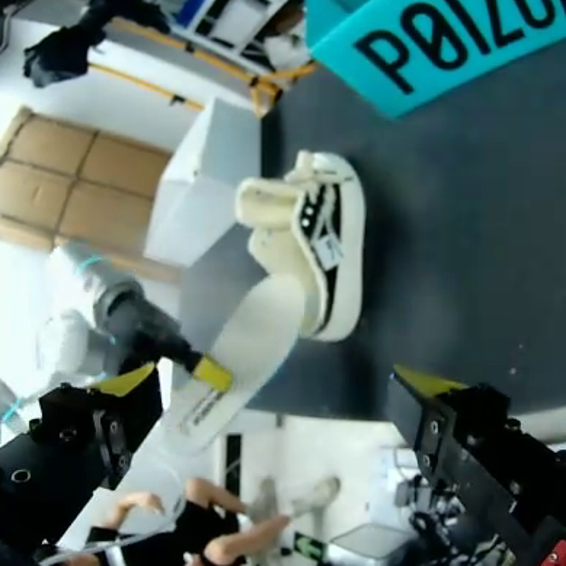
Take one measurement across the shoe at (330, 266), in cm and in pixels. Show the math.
Actual size ~ 18.5 cm
Opposite edges: (284, 178), (357, 317)
Apparent size = sqrt((357 - 284)**2 + (317 - 178)**2) = 157 px
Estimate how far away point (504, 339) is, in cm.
20.1
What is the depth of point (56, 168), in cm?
134.4
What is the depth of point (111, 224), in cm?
145.8
